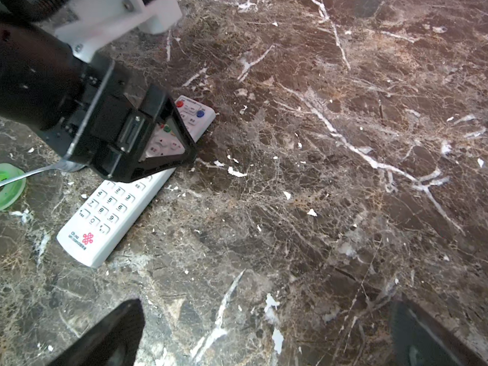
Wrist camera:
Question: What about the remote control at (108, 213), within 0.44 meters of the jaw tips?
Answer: yes

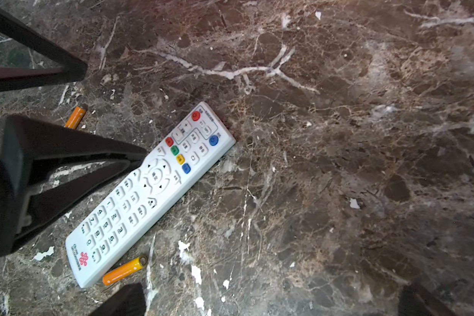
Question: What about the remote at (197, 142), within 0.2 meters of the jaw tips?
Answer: yes

